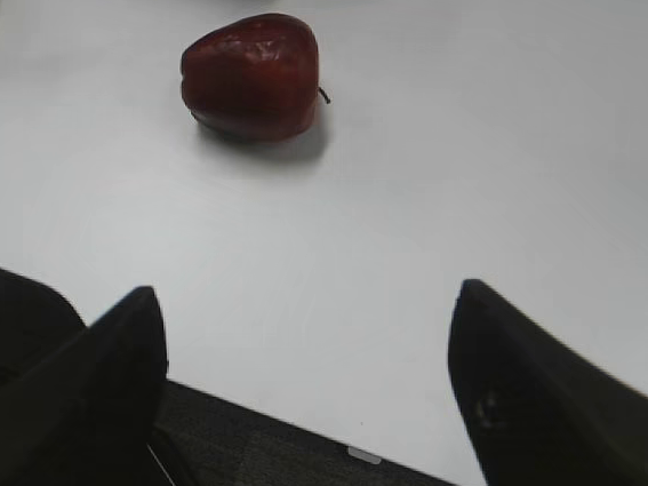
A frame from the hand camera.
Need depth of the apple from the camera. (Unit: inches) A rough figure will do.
~11 inches.

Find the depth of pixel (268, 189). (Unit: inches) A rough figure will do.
~12 inches.

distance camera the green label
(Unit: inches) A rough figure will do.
Green label not visible.

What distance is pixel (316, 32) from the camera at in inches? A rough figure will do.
~14 inches.

